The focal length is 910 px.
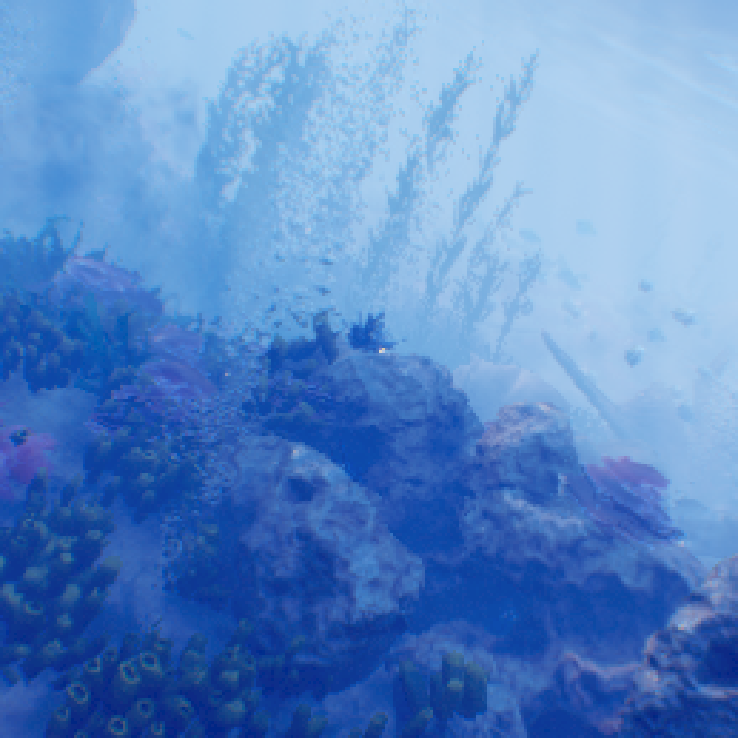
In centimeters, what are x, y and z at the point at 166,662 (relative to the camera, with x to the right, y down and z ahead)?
(-166, 249, 772)

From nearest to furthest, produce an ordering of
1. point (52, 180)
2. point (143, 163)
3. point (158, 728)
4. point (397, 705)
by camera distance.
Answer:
point (158, 728)
point (397, 705)
point (52, 180)
point (143, 163)

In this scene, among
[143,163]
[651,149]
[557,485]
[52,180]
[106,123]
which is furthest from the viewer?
[651,149]

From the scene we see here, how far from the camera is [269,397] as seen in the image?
10.4 meters

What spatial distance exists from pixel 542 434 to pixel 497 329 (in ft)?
97.8

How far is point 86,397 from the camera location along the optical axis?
1044 cm

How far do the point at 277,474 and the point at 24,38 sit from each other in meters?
19.0

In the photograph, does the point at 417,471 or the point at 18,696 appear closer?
the point at 18,696

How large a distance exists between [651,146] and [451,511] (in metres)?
67.5

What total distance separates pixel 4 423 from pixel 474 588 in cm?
517

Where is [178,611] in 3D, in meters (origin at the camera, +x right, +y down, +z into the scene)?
(-1.76, 2.31, 8.70)

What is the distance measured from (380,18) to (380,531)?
68.9 meters

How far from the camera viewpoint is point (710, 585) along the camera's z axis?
6.98m

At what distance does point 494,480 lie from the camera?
10100 mm

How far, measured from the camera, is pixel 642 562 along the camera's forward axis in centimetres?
933

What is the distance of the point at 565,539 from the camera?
9.52 meters

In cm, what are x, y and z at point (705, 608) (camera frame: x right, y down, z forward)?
(265, 189, 685)

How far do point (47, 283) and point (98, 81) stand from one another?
26.2 m

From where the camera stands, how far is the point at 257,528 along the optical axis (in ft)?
28.8

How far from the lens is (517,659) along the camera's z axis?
29.1 feet

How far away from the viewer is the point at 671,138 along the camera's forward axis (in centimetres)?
6069

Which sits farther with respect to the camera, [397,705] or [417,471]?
[417,471]

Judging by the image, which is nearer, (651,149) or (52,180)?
(52,180)
